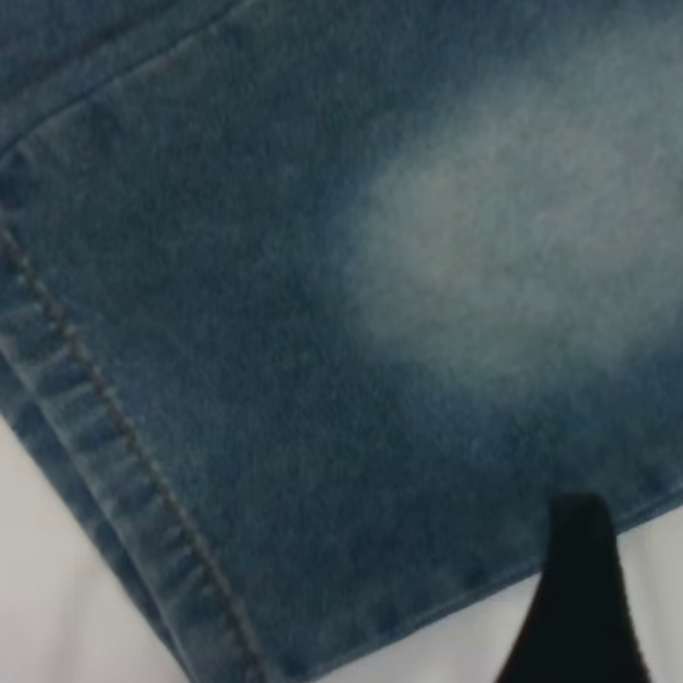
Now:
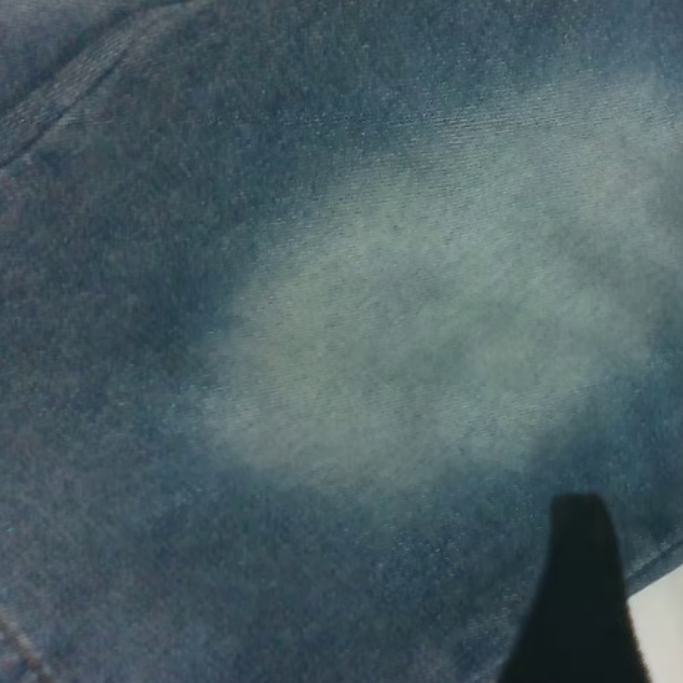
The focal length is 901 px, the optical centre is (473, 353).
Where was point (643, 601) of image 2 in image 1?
out of view
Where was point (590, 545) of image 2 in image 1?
on the gripper
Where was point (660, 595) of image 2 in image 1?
out of view
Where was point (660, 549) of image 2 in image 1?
out of view
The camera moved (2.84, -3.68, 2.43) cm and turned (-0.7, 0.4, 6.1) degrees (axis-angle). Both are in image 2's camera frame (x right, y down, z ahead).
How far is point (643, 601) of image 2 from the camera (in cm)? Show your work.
In image 1: out of view, so can't triangulate
Depth by eye ≈ 26.1 cm
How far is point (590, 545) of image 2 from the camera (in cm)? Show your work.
In image 1: it moves with the camera, so can't triangulate
Depth by eye ≈ 10.9 cm
